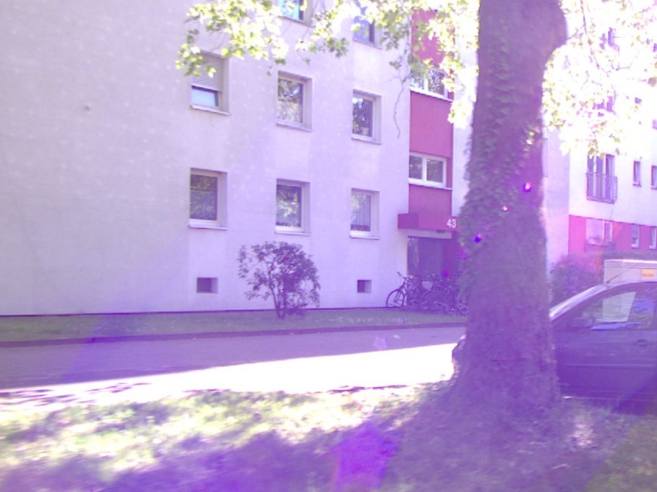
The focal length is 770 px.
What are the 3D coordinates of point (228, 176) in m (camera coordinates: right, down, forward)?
(-2.43, -1.65, 19.63)

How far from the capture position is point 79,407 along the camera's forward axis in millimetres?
6865

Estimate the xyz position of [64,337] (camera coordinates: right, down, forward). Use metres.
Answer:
(-3.93, 1.34, 12.07)

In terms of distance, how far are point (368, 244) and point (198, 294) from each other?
5705mm

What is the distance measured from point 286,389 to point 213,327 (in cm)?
595

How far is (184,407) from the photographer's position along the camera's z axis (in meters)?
7.02

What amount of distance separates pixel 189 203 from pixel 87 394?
11299 mm

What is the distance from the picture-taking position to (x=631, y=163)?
108 feet

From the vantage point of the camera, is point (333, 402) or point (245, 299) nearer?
point (333, 402)

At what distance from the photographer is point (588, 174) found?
1203 inches

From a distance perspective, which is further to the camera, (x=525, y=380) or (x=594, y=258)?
(x=594, y=258)

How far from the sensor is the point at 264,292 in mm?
20205

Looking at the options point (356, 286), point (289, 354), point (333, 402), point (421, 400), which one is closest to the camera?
point (421, 400)

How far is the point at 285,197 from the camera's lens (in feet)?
75.3

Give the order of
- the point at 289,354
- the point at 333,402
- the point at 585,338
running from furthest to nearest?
the point at 289,354 > the point at 585,338 > the point at 333,402

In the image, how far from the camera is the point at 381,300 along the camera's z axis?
74.8 feet

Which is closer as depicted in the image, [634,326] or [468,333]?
[468,333]

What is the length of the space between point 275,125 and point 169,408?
14.3 meters

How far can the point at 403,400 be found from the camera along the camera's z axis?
6.63 meters

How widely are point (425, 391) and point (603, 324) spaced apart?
7.66 feet

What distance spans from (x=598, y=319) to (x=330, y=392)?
119 inches

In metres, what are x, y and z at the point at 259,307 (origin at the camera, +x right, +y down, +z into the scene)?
(-1.73, 1.53, 20.08)

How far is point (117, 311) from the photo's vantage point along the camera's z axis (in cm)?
1771
